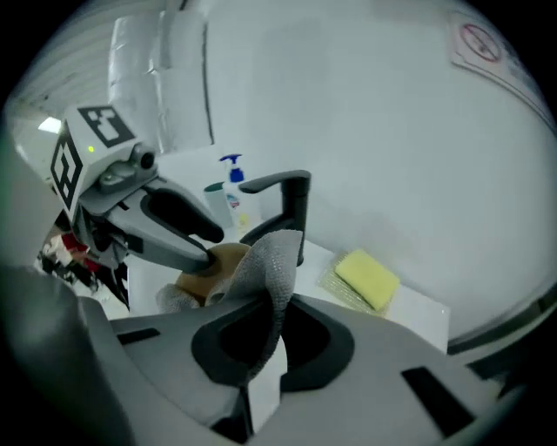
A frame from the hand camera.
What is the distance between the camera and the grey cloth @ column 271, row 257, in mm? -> 100 mm
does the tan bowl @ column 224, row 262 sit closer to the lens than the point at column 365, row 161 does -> Yes
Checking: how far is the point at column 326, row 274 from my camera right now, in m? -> 0.219 m
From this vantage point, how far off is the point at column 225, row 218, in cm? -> 35.8 cm
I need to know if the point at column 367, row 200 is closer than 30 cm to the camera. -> Yes
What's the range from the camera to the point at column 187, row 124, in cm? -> 37.2 cm
